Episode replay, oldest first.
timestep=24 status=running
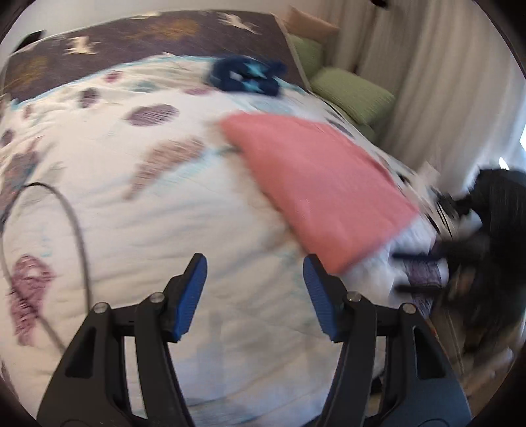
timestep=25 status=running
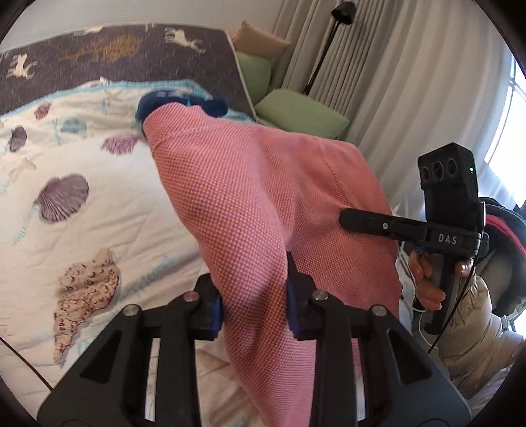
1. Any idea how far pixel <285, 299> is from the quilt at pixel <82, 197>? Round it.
12 in
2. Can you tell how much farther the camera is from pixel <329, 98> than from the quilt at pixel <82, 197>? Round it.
33 in
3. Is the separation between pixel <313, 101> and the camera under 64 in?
yes
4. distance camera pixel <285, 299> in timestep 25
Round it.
3 in
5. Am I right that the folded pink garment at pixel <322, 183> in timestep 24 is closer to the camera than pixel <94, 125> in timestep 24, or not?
yes
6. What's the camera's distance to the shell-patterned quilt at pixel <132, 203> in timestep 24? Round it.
7 in
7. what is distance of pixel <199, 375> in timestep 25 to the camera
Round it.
5 in
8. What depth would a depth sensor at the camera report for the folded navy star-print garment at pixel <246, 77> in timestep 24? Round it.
18 in
